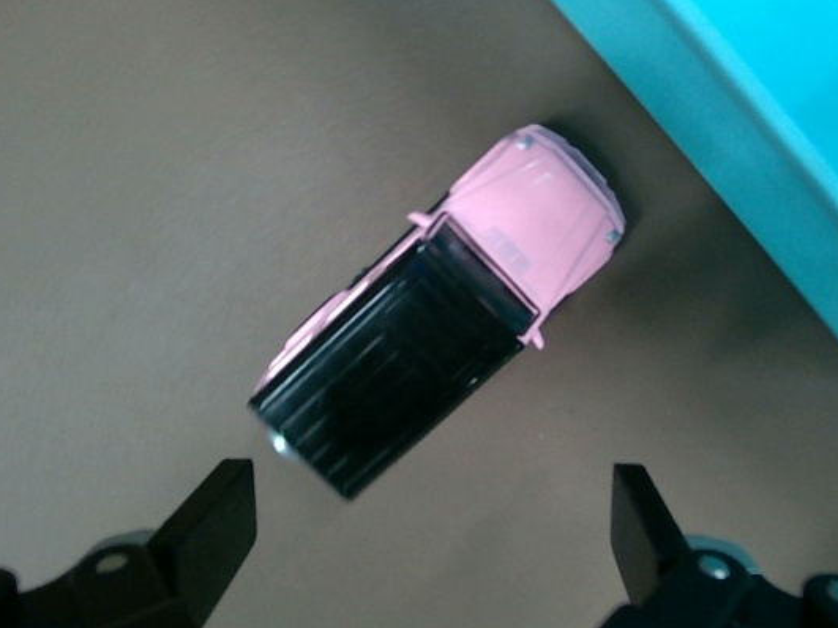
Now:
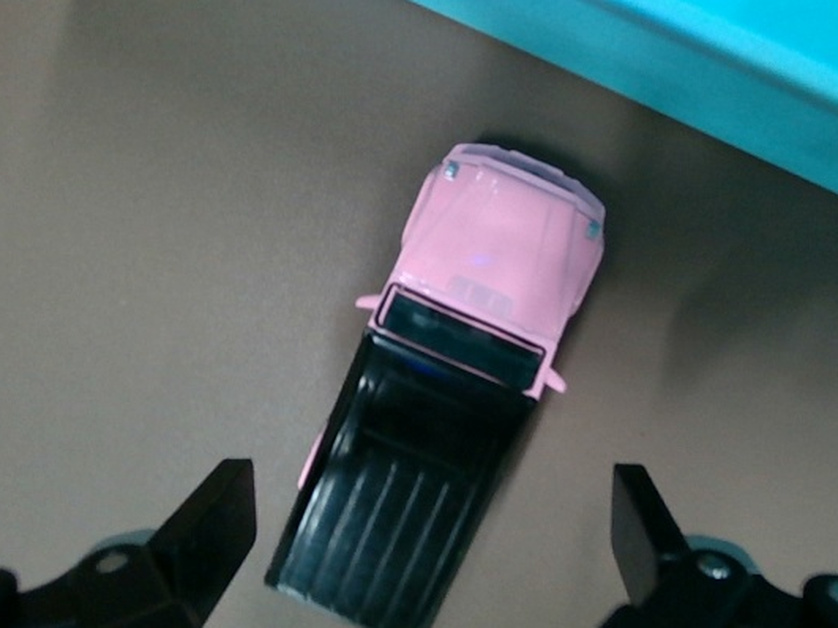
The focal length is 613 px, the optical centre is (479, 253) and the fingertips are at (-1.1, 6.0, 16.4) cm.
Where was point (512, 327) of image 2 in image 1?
[521, 284]
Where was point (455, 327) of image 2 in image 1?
[478, 266]
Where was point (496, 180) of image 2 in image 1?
[556, 166]
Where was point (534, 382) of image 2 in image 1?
[525, 333]
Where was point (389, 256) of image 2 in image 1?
[434, 187]
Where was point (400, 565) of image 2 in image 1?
[364, 430]
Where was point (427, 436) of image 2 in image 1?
[432, 339]
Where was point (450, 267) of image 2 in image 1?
[493, 218]
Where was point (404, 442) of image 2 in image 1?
[412, 337]
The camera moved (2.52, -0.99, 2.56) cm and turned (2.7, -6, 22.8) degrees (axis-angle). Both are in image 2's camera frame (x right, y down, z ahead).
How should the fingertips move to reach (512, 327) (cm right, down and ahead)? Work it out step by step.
Match in image 1: (521, 284)
Lens distortion: small
Without the rotation = (521, 284) rotated by (-2.7, 6, -22.8) degrees = (599, 281)
Shift in x = 599 - 512 = 87 px
Pixels from centre = 599 - 479 = 120 px
Depth = (focal length * move right - pixels from centre * move ahead) / shift = (613 * 2.52 - 120 * 2.56) / 87 = (1544.76 - 307.2) / 87 = 1237.56 / 87 = 14.2 cm
Right of the camera = (x - centre x) * depth / focal length = (512 - 479) * 14.2 / 613 = 0.8 cm
Down from the camera = (y - centre y) * depth / focal length = (327 - 253) * 14.2 / 613 = 1.7 cm
Offset = (right, down, depth) - fingertips = (0.8, 1.7, 14.2) - (-1.1, 6.0, 16.4) = (1.9, -4.3, -2.2) cm
If I closed now, would that point be between the fingertips? no
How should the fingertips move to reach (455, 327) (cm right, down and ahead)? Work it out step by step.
Match in image 1: (478, 266)
Lens distortion: small
Without the rotation = (478, 266) rotated by (-2.7, 6, -22.8) degrees = (552, 281)
Shift in x = 552 - 455 = 97 px
Pixels from centre = 552 - 479 = 73 px
Depth = (focal length * move right - pixels from centre * move ahead) / shift = (613 * 2.52 - 73 * 2.56) / 97 = (1544.76 - 186.88) / 97 = 1357.88 / 97 = 14.0 cm
Right of the camera = (x - centre x) * depth / focal length = (455 - 479) * 14.0 / 613 = -0.5 cm
Down from the camera = (y - centre y) * depth / focal length = (327 - 253) * 14.0 / 613 = 1.7 cm
Offset = (right, down, depth) - fingertips = (-0.5, 1.7, 14.0) - (-1.1, 6.0, 16.4) = (0.6, -4.3, -2.4) cm
If I closed now, would that point be between the fingertips? no
